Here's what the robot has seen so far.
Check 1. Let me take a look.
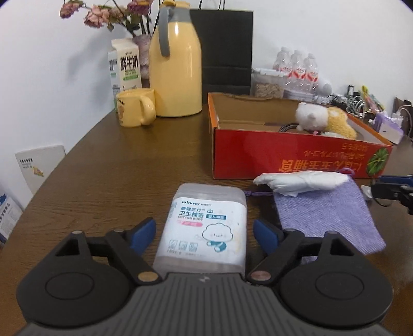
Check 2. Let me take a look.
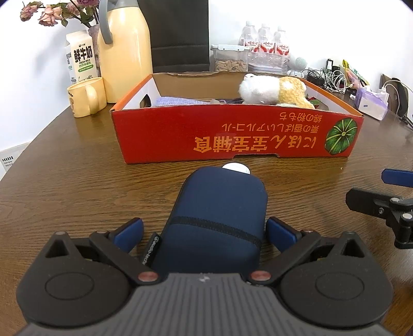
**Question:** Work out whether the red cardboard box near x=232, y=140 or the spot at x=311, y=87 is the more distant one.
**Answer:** the spot at x=311, y=87

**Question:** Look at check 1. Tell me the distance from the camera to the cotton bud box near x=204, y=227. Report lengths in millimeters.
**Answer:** About 122 mm from the camera.

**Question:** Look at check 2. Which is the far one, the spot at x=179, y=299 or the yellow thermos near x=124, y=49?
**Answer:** That's the yellow thermos near x=124, y=49.

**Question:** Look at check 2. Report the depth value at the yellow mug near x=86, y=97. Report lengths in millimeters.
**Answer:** Estimated at 355 mm.

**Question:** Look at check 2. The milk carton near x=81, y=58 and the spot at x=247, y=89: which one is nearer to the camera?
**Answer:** The spot at x=247, y=89, I think.

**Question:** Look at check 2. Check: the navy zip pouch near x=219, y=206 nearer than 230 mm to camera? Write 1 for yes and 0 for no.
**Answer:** 1

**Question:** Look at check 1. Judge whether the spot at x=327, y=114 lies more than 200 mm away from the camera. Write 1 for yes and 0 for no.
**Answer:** 1

